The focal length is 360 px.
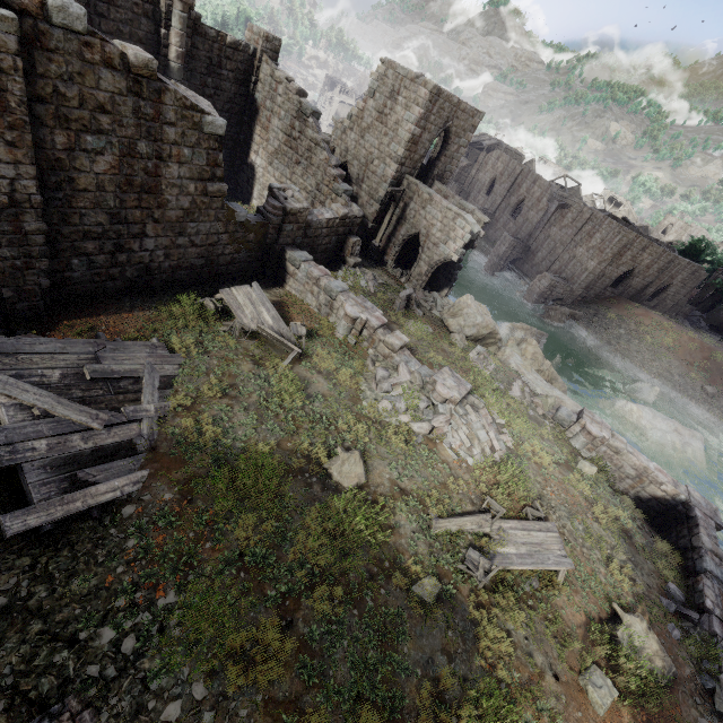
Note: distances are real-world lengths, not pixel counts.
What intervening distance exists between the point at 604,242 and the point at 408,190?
2685 cm

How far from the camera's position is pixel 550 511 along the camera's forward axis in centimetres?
1148

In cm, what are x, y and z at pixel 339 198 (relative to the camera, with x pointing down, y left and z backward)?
(-863, 116, -1911)

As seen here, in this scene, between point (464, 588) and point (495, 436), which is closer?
point (464, 588)

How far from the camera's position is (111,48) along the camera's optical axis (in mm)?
7949

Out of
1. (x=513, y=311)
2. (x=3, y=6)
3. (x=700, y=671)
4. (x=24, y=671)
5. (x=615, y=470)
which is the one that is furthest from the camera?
(x=513, y=311)

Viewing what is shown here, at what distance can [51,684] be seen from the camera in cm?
517

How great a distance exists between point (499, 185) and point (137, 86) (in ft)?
180

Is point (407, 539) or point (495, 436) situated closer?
point (407, 539)

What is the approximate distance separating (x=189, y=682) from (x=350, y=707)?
269cm

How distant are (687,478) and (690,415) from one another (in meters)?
9.01

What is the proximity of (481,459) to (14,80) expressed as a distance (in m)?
14.4

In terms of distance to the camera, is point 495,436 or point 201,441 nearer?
point 201,441

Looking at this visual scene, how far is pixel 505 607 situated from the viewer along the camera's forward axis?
27.9 ft

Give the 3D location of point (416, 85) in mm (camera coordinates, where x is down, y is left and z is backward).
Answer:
(-14923, -2960, -19531)

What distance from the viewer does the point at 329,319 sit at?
15539mm

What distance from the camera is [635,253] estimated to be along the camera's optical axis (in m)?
38.2

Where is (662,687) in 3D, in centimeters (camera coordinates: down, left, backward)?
(752, -695, -834)

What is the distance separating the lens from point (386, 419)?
12055 millimetres

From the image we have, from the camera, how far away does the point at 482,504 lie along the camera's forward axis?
415 inches

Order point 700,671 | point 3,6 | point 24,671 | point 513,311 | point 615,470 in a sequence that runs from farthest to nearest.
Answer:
point 513,311 > point 615,470 > point 700,671 > point 3,6 > point 24,671

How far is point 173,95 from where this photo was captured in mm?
9414

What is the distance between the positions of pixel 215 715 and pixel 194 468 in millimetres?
4434
